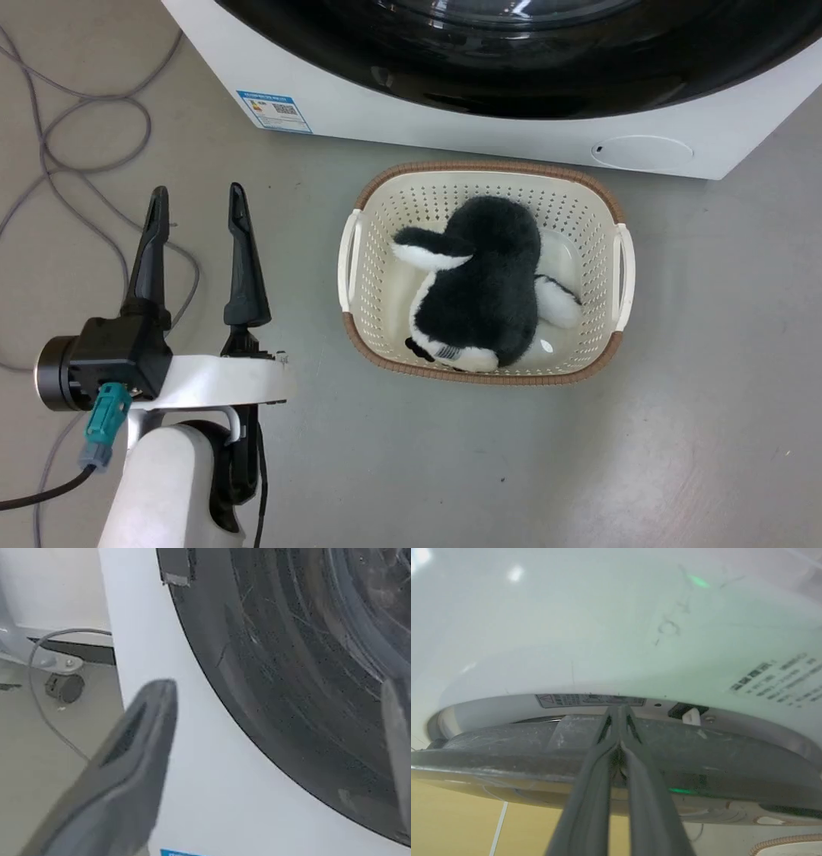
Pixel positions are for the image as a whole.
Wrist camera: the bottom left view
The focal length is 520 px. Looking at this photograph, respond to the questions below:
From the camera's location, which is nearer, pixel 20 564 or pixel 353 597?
pixel 353 597

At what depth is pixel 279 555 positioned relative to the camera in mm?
310

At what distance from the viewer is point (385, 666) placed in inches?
13.91

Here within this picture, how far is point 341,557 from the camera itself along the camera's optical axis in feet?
1.062

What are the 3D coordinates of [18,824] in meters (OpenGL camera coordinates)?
(-0.256, -0.168, -0.778)

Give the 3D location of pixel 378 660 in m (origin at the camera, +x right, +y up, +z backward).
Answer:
(0.121, 0.029, -0.353)

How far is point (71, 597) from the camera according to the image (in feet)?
3.488

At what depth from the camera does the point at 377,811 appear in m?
0.368

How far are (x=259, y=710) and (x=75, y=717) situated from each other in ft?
2.236

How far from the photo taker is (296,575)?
1.048 ft

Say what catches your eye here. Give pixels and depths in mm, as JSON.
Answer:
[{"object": "washing machine door", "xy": [253, 645], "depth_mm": 330}]

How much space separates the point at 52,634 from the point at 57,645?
0.029 metres

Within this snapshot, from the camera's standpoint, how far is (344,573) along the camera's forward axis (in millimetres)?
330

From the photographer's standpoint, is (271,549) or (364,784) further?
(364,784)

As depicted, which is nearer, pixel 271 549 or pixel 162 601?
pixel 271 549

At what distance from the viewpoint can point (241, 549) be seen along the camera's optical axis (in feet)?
0.990

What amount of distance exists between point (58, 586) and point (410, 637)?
84.5cm

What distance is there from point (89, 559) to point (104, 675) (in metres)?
0.231
